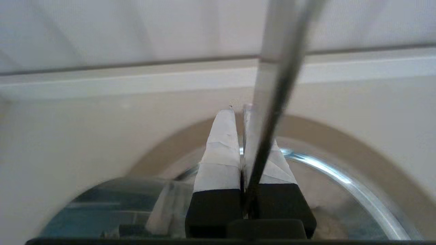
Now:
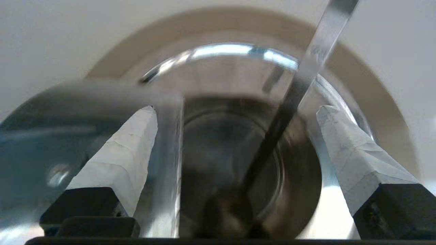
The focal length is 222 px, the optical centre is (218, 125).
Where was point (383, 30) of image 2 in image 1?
[406, 132]
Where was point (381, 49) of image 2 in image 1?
[408, 150]
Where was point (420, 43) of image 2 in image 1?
out of view
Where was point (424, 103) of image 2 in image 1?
out of view
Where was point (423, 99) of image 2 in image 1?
out of view
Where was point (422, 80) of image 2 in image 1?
out of view
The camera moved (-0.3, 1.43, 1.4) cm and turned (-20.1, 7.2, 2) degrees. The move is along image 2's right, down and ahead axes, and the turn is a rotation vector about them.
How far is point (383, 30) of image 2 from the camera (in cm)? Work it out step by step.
In image 1: (406, 132)
Lens distortion: small
Without the rotation = (406, 132) rotated by (20.1, -7.2, -2) degrees = (370, 49)
Shift in y = 49 - 30 = 19 px
Pixels from centre = 49 - 125 = -76 px
Depth = (focal length × move down - pixels from centre × move ahead) / shift = (222 × 1.43 - (-76) × 1.4) / 19 = (317.46 - (-106.4)) / 19 = 423.86 / 19 = 22.3 cm
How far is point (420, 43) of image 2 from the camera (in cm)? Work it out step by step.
In image 1: out of view, so can't triangulate
Depth by eye ≈ 21.4 cm
